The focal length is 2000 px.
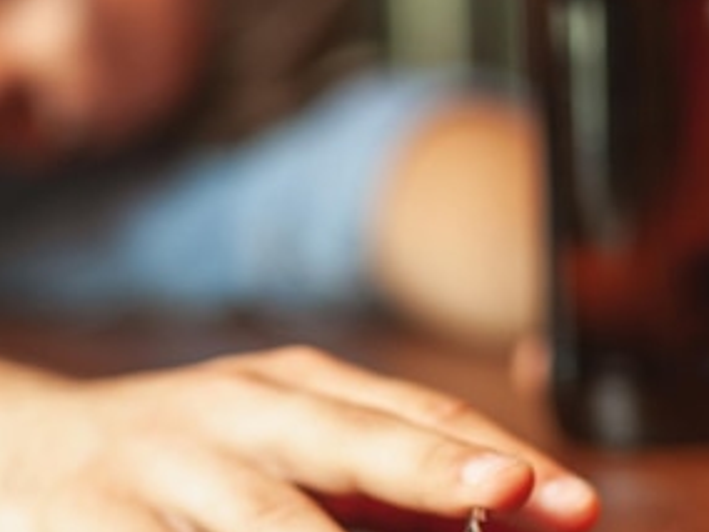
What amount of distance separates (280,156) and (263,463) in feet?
3.14

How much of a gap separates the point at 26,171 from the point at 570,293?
2.72 ft

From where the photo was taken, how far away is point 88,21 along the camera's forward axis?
1.35 m

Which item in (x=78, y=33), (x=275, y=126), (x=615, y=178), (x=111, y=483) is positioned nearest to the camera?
(x=111, y=483)

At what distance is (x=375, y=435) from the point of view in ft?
2.11

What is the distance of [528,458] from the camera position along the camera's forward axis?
637 millimetres

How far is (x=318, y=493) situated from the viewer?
676 mm

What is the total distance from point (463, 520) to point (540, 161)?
0.27 metres

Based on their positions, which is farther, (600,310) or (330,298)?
(330,298)

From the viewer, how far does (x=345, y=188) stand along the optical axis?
153 cm

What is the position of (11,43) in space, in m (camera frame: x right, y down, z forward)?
(-0.23, -0.15, 1.35)

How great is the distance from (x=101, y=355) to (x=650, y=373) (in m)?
0.47

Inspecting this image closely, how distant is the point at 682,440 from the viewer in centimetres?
90

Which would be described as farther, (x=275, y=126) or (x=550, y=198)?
(x=275, y=126)

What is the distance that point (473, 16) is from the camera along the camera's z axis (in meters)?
3.07

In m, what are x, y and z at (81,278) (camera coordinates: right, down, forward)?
(-0.22, 0.01, 1.63)

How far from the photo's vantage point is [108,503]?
667 millimetres

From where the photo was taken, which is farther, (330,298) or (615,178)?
(330,298)

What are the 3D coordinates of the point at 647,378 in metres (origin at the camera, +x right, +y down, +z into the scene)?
(0.13, 0.05, 0.89)

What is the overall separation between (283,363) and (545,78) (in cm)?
22

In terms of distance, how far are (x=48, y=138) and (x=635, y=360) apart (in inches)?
27.1

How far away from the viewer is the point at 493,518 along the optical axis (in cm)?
66

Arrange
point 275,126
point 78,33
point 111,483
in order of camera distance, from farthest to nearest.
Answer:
point 275,126 > point 78,33 > point 111,483
